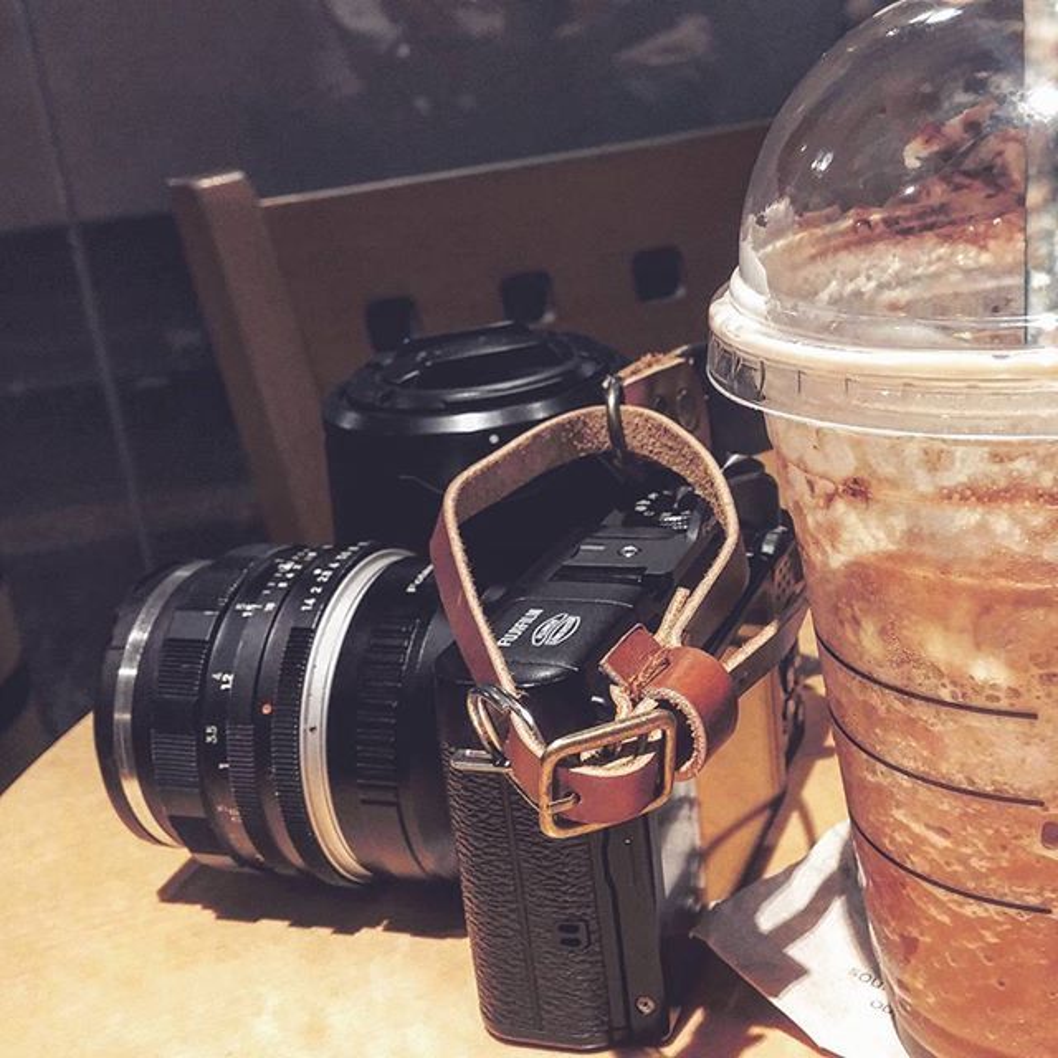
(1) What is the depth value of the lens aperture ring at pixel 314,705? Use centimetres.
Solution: 40
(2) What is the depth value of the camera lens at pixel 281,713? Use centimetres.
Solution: 40
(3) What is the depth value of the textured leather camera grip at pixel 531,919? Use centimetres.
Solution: 37
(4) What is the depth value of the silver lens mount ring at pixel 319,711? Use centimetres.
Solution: 40
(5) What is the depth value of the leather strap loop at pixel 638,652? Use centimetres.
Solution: 34
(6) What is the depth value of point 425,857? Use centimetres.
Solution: 40
